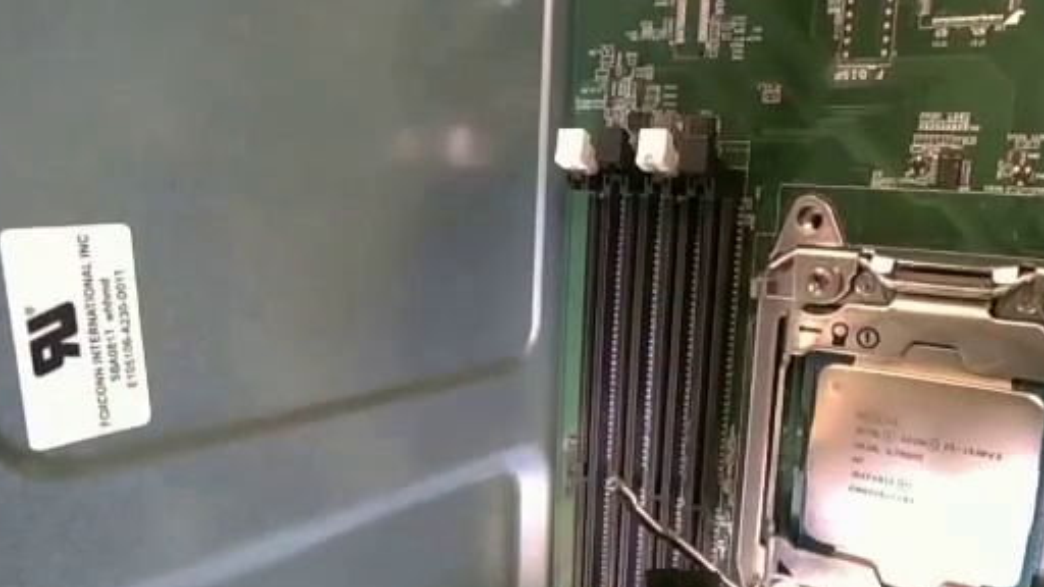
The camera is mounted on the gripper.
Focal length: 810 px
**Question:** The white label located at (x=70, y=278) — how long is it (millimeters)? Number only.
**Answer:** 30

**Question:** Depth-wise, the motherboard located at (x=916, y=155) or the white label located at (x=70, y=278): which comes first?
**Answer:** white label

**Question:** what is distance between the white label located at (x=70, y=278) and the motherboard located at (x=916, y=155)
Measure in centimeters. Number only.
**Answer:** 14.3

